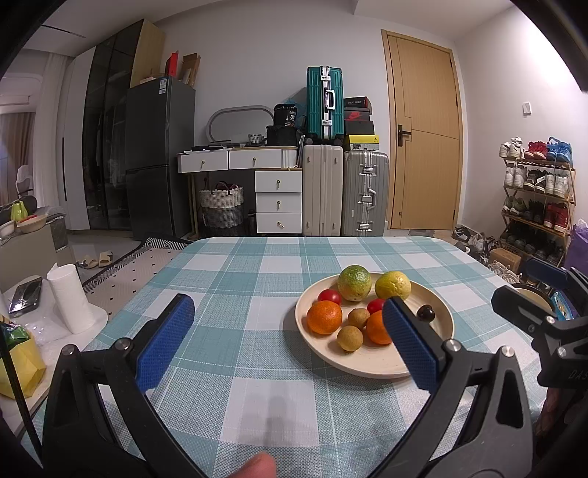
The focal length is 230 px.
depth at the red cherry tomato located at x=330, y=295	27.5cm
